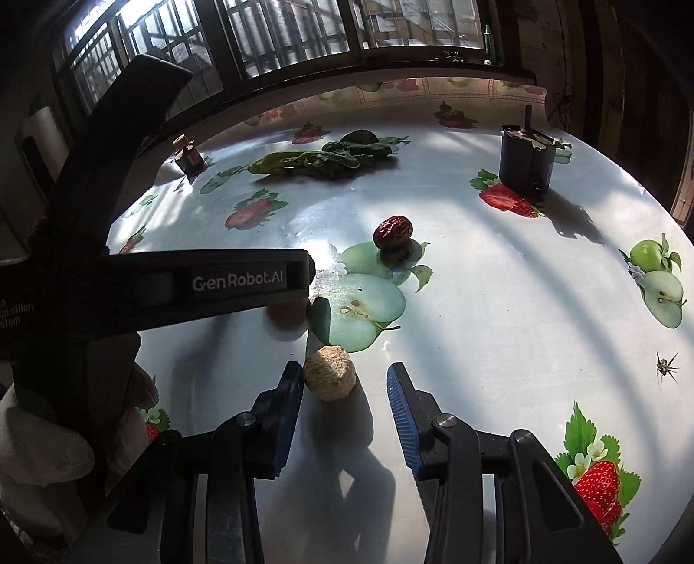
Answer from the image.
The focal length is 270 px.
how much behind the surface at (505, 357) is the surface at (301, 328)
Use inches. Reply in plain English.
Approximately 1.6 in.
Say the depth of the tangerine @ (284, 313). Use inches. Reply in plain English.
Close to 6.6 in.
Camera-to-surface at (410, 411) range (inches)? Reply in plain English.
3.3 in from the camera.
